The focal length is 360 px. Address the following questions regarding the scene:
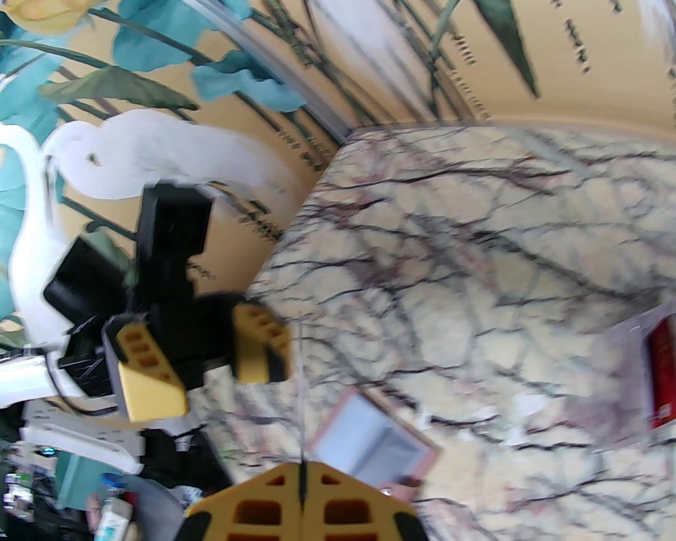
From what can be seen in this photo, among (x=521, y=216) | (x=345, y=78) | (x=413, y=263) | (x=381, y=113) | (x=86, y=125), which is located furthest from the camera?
(x=381, y=113)

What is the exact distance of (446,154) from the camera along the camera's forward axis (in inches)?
20.80

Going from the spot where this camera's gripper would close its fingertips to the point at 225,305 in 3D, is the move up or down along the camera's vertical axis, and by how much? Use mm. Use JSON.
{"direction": "up", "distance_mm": 26}

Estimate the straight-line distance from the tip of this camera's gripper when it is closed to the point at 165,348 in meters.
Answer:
0.17

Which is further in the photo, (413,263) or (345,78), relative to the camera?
(345,78)

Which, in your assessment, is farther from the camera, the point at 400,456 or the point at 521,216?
the point at 521,216

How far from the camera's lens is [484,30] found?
347 millimetres

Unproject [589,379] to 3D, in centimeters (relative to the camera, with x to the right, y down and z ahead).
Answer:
(26.8, 10.0, 23.5)

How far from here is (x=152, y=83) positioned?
608 millimetres

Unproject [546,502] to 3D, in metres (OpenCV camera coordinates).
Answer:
(0.219, 0.207, 0.203)

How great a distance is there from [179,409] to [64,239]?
623mm

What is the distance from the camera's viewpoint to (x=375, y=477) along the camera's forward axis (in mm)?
338

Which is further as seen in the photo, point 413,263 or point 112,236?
point 112,236

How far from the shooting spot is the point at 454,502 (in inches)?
10.62

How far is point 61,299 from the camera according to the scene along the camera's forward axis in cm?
25.4

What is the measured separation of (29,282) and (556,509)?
90.5 centimetres

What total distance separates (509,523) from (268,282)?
0.60 meters

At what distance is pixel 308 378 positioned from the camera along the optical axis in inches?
19.95

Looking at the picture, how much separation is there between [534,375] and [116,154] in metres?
0.77

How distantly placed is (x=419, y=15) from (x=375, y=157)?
0.32 metres

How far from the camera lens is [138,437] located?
0.45 meters

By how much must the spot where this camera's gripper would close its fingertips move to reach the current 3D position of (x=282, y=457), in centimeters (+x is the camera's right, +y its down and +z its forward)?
(-3.4, 21.5, 36.9)

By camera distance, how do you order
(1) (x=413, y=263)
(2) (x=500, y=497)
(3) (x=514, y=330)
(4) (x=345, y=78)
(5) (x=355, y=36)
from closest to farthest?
1. (2) (x=500, y=497)
2. (3) (x=514, y=330)
3. (1) (x=413, y=263)
4. (5) (x=355, y=36)
5. (4) (x=345, y=78)

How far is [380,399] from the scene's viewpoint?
0.40 metres

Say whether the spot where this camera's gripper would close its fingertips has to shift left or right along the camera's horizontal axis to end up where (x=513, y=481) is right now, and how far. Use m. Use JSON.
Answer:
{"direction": "right", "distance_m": 0.194}

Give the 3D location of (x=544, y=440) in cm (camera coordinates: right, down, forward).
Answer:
(22.4, 15.6, 24.0)

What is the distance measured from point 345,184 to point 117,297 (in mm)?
528
